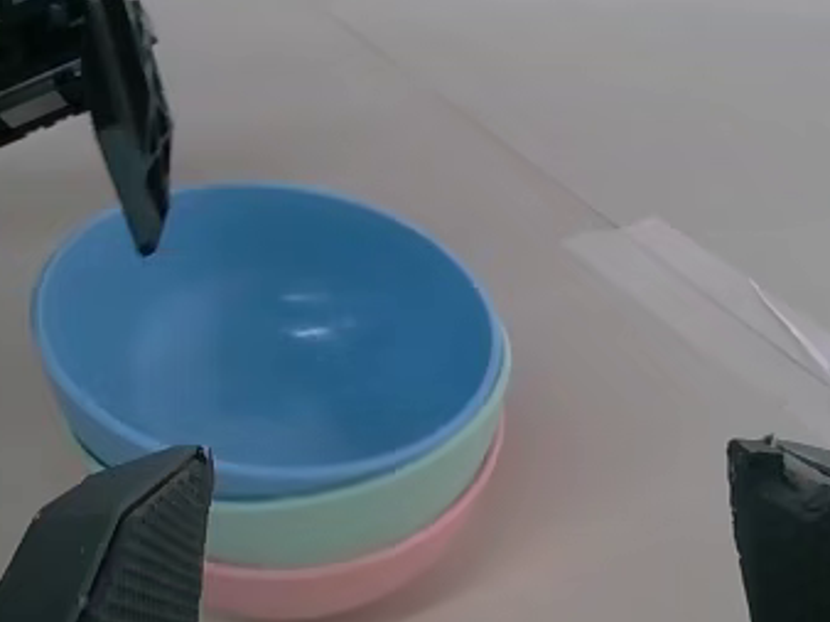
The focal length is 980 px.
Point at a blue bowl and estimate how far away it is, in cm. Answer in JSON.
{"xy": [300, 335], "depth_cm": 33.5}
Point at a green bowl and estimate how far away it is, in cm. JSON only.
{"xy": [354, 519], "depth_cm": 24.5}
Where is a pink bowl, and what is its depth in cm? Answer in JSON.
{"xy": [261, 593], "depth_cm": 26.2}
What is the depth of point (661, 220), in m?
0.49
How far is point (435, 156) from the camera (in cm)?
53.4
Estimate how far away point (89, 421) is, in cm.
25.3
